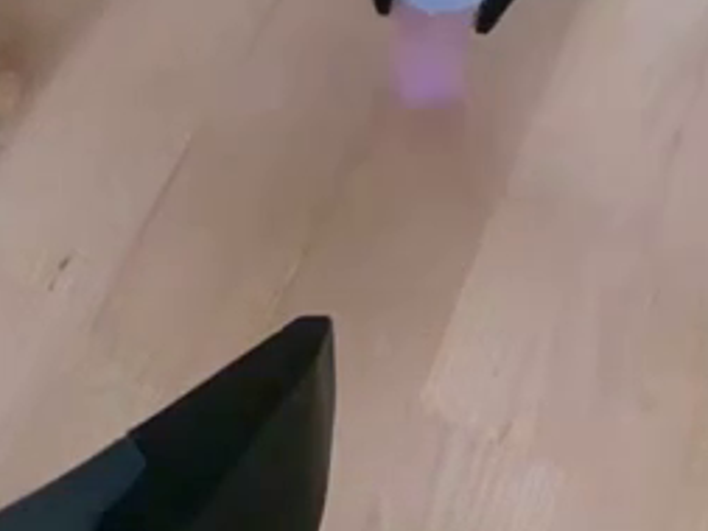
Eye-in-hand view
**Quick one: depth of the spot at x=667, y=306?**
around 271 mm

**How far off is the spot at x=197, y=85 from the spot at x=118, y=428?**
around 109 mm

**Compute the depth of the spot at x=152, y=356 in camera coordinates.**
around 263 mm

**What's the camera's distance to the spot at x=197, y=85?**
around 291 mm

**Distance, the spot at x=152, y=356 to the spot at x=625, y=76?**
around 178 mm

